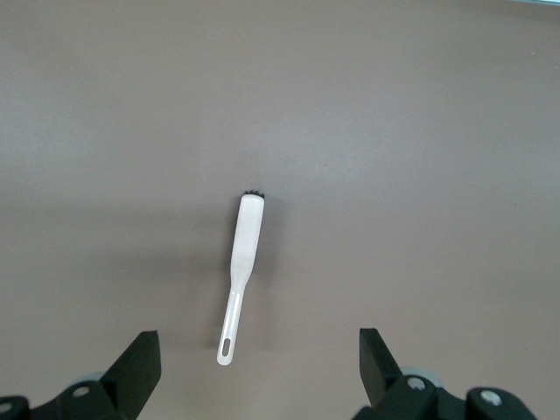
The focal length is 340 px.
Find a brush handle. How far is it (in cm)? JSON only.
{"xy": [236, 297], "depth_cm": 55.3}
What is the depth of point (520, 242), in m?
0.624
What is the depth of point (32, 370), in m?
0.607
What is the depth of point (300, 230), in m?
0.604
